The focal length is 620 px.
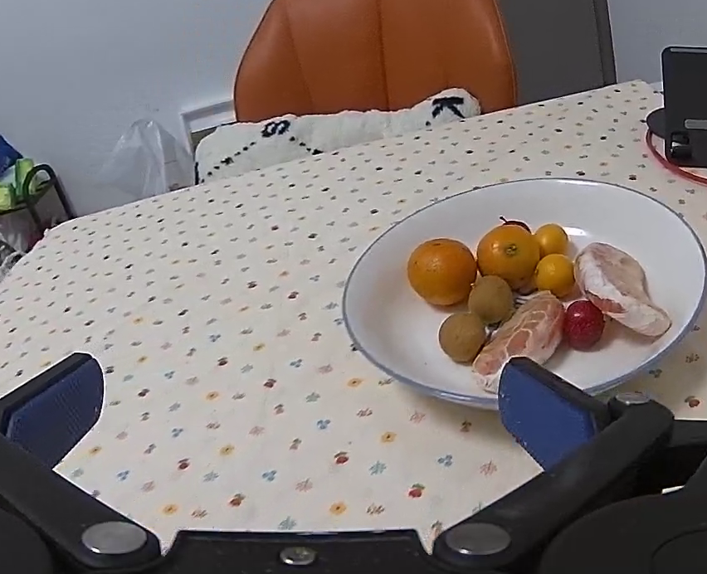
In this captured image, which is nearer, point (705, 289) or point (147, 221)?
point (705, 289)

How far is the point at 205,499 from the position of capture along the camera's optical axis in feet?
0.996

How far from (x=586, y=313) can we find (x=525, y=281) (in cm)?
6.0

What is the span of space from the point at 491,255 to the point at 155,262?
1.042 feet

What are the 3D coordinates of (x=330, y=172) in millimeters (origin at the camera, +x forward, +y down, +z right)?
(621, -115, -23)

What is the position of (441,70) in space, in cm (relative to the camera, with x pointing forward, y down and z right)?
(87.1, -31.7, 13.3)

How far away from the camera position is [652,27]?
143.8 centimetres

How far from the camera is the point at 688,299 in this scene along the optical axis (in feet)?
0.949

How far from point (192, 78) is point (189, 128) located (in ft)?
0.530

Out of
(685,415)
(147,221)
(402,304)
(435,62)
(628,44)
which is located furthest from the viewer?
(628,44)

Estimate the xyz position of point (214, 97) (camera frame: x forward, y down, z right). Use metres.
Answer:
(1.846, -0.592, -0.433)

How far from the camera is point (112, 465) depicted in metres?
0.336

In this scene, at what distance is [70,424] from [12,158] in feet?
6.889

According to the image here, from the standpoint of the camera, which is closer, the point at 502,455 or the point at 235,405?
the point at 502,455

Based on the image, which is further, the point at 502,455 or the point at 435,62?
the point at 435,62

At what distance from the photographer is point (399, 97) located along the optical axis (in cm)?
94.6

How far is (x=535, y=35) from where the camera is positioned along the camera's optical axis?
1760 millimetres

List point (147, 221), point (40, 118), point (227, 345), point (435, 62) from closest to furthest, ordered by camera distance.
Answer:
point (227, 345)
point (147, 221)
point (435, 62)
point (40, 118)

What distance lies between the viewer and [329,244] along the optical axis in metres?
0.493

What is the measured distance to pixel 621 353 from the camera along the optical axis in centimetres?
30.5

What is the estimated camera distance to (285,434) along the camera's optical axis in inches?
13.11

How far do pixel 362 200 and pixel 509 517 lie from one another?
492 millimetres

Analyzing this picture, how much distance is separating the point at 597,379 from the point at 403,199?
0.274 m
